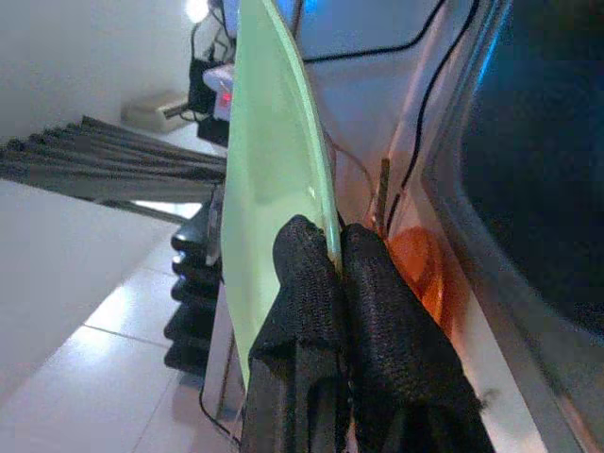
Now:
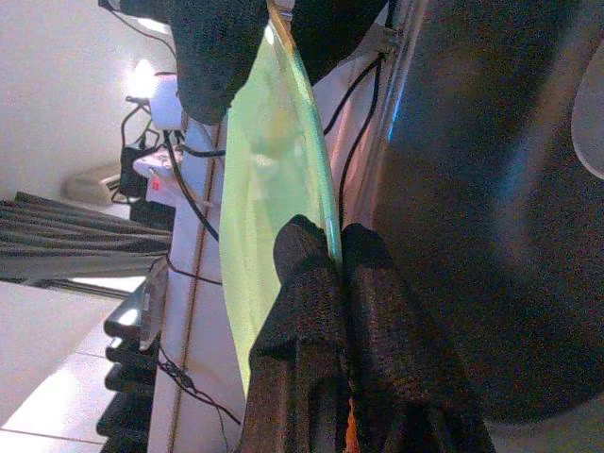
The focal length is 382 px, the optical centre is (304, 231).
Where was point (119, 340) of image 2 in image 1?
[184, 255]
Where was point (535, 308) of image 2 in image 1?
out of view
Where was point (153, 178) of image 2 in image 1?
[222, 92]
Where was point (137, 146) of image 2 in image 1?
[206, 58]
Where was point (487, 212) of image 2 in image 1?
[598, 139]
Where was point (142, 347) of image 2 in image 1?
[208, 262]
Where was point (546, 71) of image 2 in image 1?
out of view
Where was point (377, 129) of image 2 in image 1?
[474, 39]
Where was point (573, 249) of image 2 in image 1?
out of view
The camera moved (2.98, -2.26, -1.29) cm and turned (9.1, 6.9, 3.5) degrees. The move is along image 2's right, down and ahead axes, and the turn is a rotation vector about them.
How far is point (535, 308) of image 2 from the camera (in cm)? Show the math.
Match in image 1: out of view, so can't triangulate
Depth by eye ≈ 31.3 cm
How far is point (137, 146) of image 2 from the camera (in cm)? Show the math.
Match in image 1: (206, 58)
Lens distortion: small
Without the rotation = (206, 58) rotated by (-9.1, -6.9, -3.5) degrees = (154, 129)
Disparity in x = 154 - 137 = 17 px
Pixels from centre = 154 - 304 = -150 px
Depth = (focal length × move right - pixels from centre × move ahead) / disparity = (382 × 2.98 - (-150) × (-1.29)) / 17 = (1138.36 - 193.5) / 17 = 944.86 / 17 = 55.6 cm
